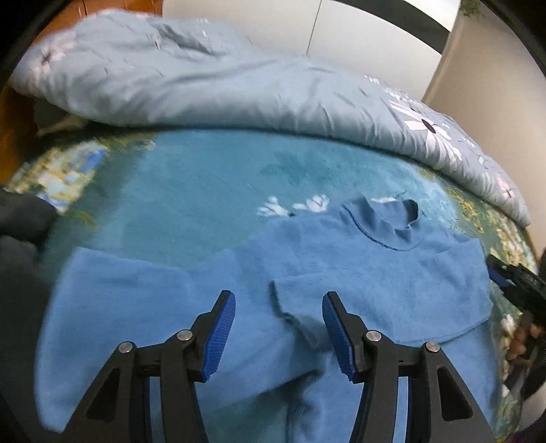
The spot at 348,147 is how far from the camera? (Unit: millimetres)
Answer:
335
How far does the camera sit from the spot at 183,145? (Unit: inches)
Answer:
10.7
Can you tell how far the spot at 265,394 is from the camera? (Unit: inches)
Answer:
5.0
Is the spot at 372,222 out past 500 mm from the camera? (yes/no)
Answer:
no
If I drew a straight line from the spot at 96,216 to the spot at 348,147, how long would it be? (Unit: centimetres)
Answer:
40.5
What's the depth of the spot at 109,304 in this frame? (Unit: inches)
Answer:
5.1
